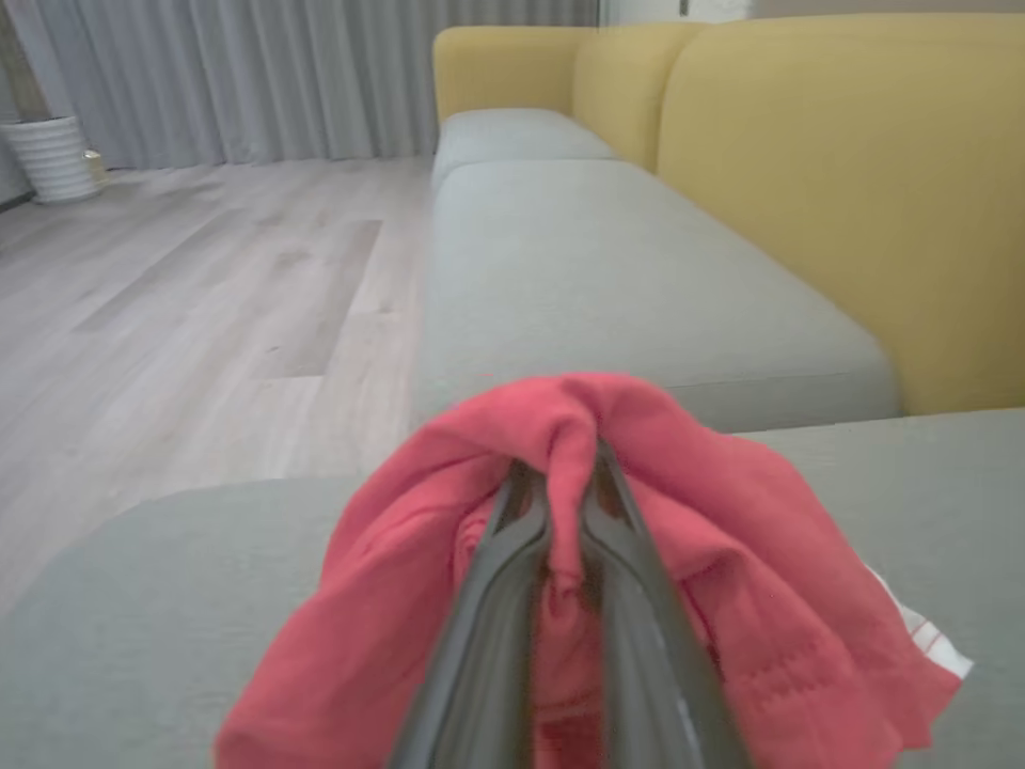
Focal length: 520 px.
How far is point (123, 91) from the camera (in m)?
2.789
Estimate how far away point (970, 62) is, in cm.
54.6
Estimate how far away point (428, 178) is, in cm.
276.0
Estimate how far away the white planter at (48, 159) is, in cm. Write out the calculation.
True span: about 27.9 cm
Edge pixels: (23, 167), (85, 148)
Span in the image = sqrt((85 - 23)^2 + (167 - 148)^2) = 65 px
Depth = focal length * true span / span in the image = 520 * 27.9 / 65 = 223.2 cm
